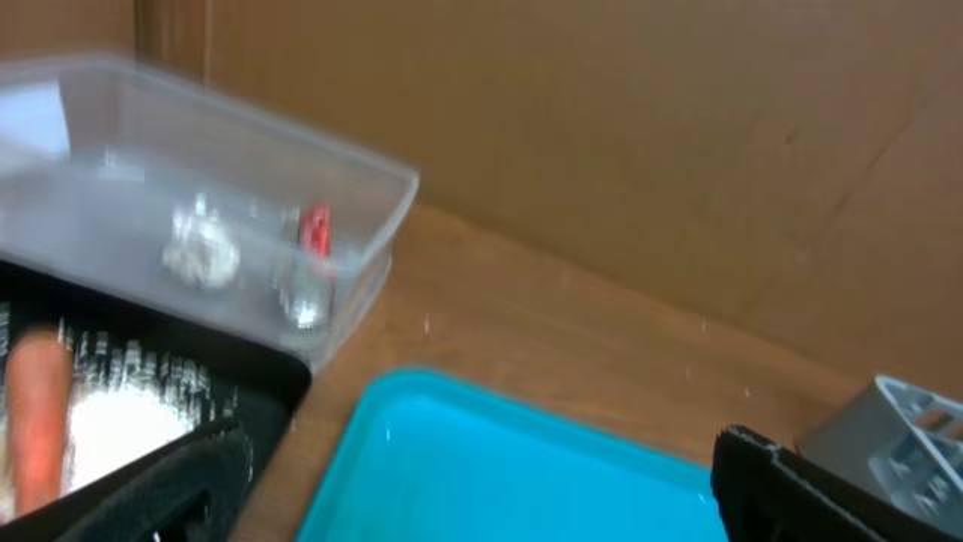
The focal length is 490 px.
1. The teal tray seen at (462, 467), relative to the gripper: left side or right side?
left
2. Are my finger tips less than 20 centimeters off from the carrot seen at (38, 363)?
Nope.
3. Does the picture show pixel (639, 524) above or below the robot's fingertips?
Below.
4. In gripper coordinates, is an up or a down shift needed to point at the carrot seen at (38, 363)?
down
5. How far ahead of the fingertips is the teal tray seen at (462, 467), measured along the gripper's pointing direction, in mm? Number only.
175
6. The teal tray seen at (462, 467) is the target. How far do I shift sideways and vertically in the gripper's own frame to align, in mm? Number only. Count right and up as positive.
-14, -200
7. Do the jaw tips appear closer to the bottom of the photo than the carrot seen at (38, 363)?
Yep.
